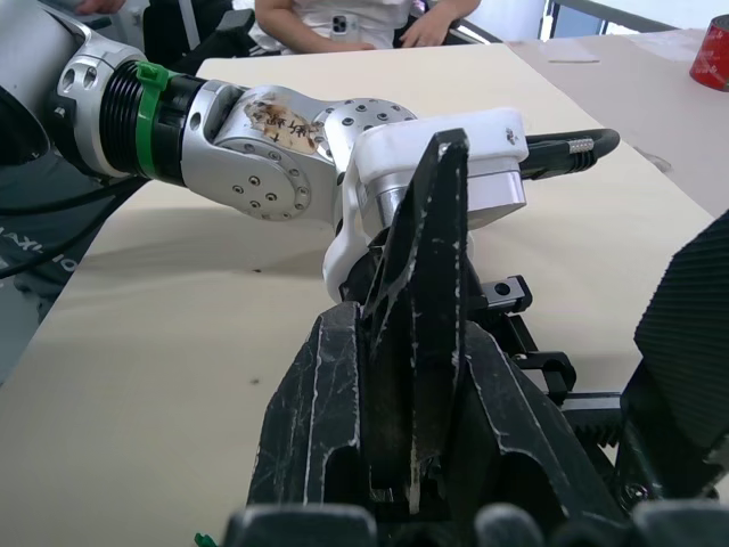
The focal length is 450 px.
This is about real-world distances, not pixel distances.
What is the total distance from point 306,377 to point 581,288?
203 mm

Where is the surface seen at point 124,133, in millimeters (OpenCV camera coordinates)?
(-114, -67, 206)

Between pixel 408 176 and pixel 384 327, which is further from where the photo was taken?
pixel 408 176

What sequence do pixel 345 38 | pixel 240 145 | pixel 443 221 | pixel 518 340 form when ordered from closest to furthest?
pixel 443 221 → pixel 518 340 → pixel 240 145 → pixel 345 38

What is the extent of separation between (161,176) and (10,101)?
0.067m

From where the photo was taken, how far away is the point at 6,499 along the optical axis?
0.156 metres

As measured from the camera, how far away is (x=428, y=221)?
6.4 cm

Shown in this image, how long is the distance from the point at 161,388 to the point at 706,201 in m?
0.342

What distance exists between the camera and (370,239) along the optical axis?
0.150 m

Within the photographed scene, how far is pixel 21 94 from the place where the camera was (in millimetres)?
194

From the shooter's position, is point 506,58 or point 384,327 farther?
point 506,58

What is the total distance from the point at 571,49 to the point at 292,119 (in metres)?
0.491

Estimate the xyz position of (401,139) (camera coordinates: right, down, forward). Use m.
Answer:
(0.010, -0.039, 0.128)

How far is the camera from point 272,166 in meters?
0.207

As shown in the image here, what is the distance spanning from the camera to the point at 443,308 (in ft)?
0.211

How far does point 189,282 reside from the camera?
24.7 cm

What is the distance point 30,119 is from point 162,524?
0.611 feet

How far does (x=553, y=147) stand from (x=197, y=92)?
160mm

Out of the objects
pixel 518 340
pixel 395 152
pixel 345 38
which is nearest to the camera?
pixel 395 152

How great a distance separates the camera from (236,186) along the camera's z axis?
21.7cm

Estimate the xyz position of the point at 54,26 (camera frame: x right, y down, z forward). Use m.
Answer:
(-0.149, -0.118, 0.206)

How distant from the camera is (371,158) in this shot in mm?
129

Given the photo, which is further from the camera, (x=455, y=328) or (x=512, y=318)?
(x=512, y=318)
